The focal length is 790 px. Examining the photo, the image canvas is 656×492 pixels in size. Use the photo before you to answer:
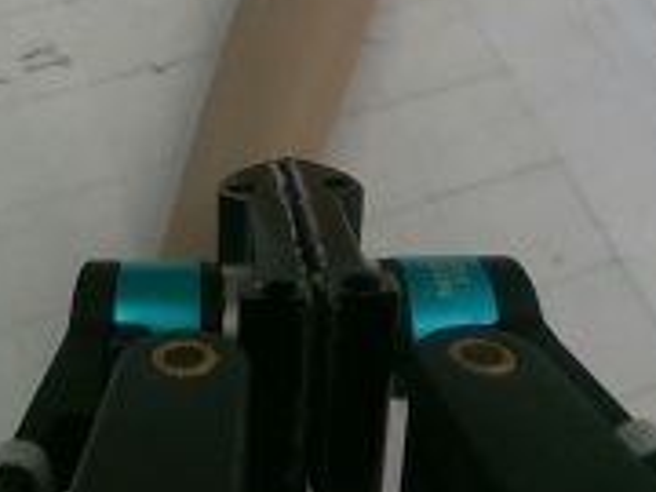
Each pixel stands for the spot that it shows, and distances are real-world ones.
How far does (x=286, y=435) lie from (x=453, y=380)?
1.8 centimetres

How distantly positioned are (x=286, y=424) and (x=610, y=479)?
0.029 m

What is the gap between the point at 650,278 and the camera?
137mm

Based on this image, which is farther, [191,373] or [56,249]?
[56,249]

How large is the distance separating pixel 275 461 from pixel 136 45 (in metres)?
0.084

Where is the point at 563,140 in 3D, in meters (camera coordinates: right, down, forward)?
(0.040, -0.019, 0.145)

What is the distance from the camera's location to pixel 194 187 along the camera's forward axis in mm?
109

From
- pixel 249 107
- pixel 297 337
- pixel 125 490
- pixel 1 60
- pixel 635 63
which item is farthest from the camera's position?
pixel 635 63

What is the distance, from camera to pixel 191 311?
0.081 metres

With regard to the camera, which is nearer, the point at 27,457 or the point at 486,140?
the point at 27,457

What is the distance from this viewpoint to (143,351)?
0.230 feet

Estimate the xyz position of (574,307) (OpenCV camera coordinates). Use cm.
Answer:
(3.8, 0.9, 13.3)

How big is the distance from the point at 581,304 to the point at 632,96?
42mm

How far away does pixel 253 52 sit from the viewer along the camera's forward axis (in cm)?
11.1

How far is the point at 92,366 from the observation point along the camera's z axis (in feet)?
0.248

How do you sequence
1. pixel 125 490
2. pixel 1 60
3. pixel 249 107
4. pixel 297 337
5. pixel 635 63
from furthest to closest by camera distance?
1. pixel 635 63
2. pixel 1 60
3. pixel 249 107
4. pixel 297 337
5. pixel 125 490

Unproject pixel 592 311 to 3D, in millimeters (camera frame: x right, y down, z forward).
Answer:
(40, 10, 133)

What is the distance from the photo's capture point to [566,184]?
0.464 feet

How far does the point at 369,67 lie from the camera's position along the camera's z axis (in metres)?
0.144

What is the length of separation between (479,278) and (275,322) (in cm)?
2.2

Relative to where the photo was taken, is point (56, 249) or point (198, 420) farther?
point (56, 249)

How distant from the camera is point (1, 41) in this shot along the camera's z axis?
130 mm
